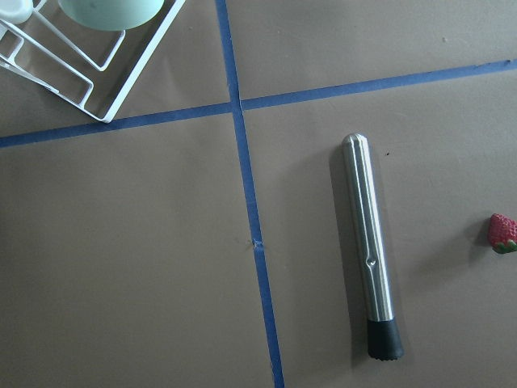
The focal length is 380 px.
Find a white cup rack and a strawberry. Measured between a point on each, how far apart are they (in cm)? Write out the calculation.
White cup rack: pixel (94, 65), depth ~ 32.9 cm
Strawberry: pixel (503, 226), depth ~ 34.2 cm
Offset in the image plane ~ 39.5 cm
Depth offset = 34.2 - 32.9 = 1.3 cm
Total distance = sqrt(offset in the image plane**2 + depth offset**2) = sqrt(39.5**2 + 1.3**2) = 39.5 cm
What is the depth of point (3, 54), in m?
0.35
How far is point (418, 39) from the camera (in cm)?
35.7
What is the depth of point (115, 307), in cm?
35.8
